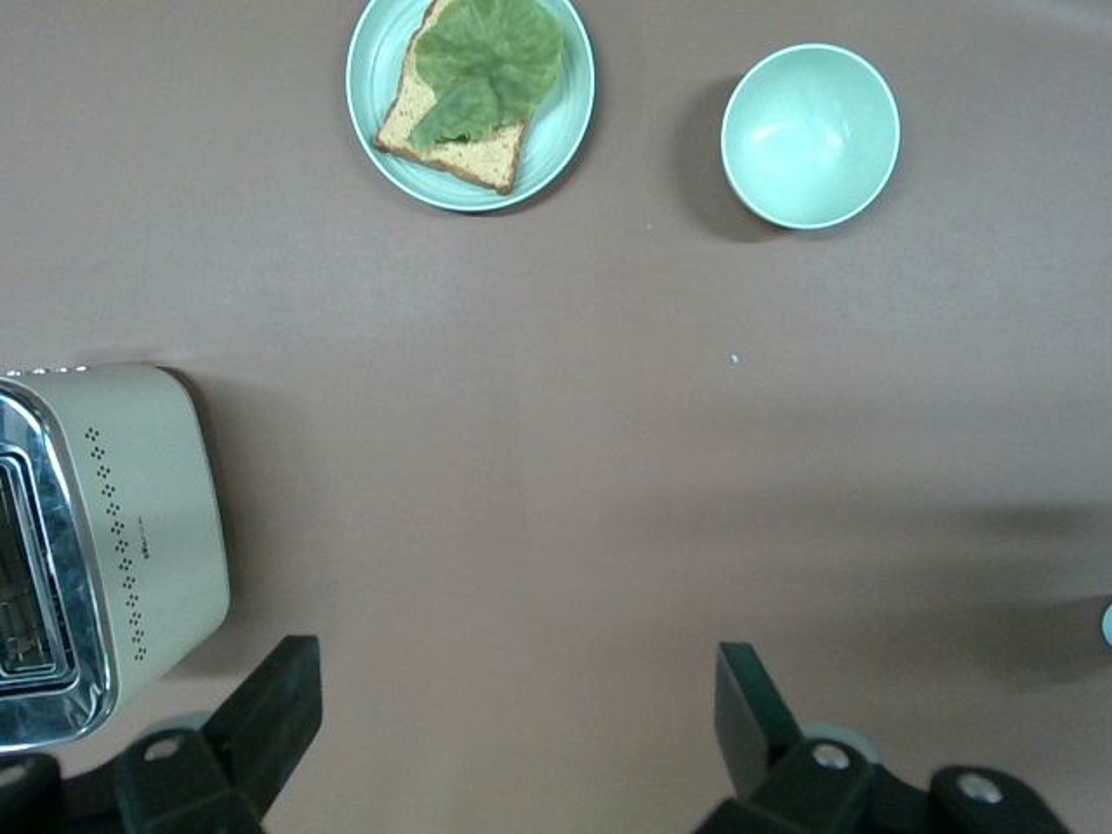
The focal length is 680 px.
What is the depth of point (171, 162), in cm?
56.6
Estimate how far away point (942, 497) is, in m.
0.596
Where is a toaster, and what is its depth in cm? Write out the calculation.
Pixel: (113, 565)
Edge pixels: (114, 365), (114, 709)
Size in the image = 709 - 365 = 344 px
True size ≈ 25.4 cm
Depth = focal length × true size / size in the image = 680 × 25.4 / 344 = 50.2 cm
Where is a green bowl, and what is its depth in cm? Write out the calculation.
Pixel: (812, 117)
Edge pixels: (810, 44), (810, 228)
Size in the image = 228 - 44 = 184 px
True size ≈ 13.6 cm
Depth = focal length × true size / size in the image = 680 × 13.6 / 184 = 50.3 cm
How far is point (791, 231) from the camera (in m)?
0.568
